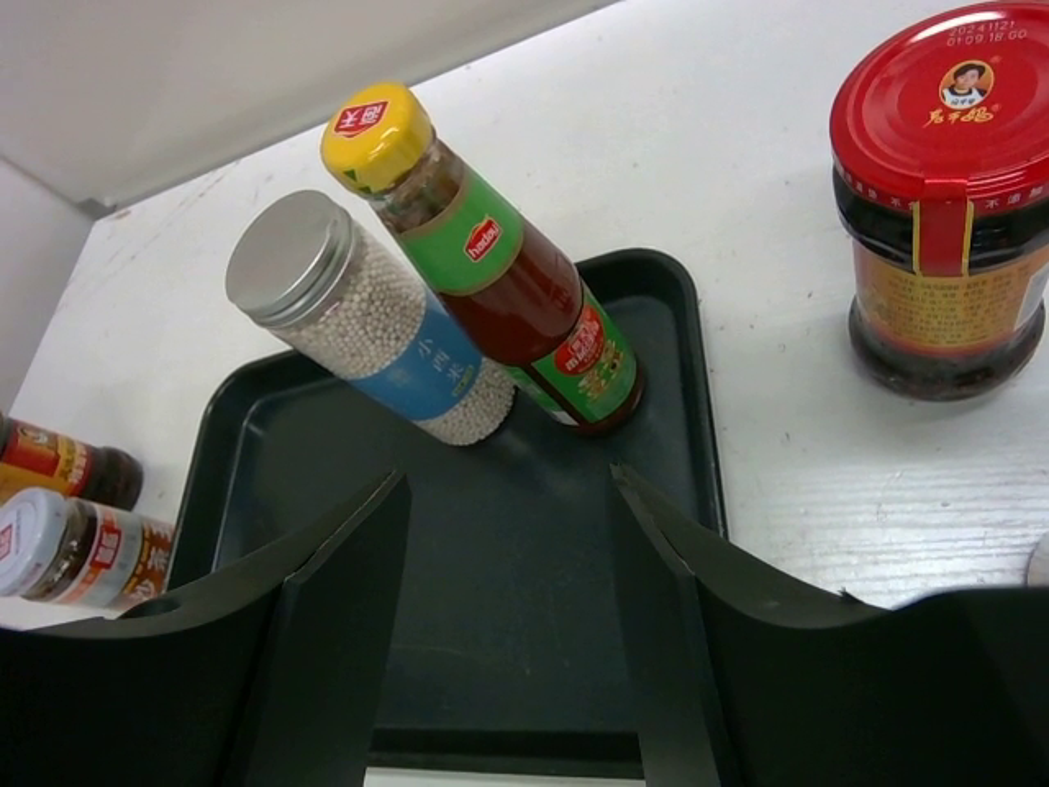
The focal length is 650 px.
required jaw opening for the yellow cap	3.2 cm.
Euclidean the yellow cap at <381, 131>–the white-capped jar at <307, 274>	7.8 cm.
